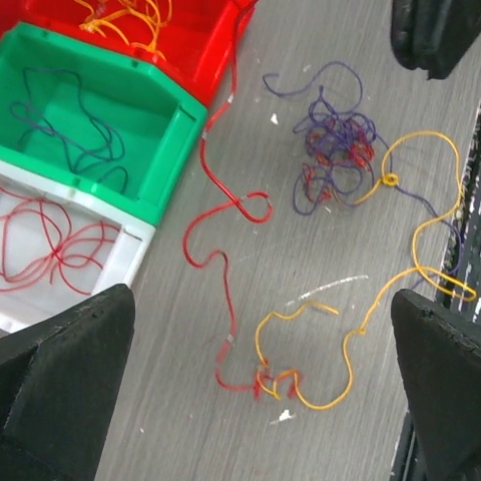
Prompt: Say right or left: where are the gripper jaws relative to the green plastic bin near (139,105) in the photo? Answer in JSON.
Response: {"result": "right"}

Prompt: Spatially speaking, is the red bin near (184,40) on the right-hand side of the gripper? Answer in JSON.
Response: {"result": false}

